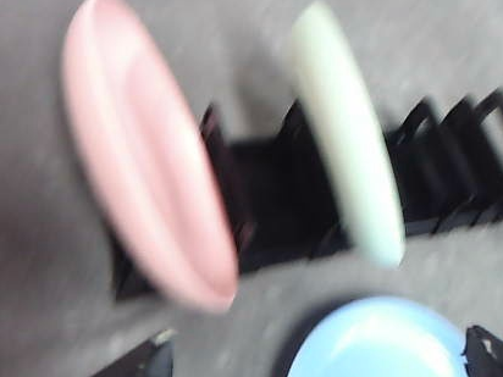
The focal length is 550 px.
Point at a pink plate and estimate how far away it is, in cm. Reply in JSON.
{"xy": [149, 127], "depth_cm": 40.4}
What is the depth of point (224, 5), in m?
0.568
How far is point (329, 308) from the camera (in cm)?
46.0
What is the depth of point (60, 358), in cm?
35.9
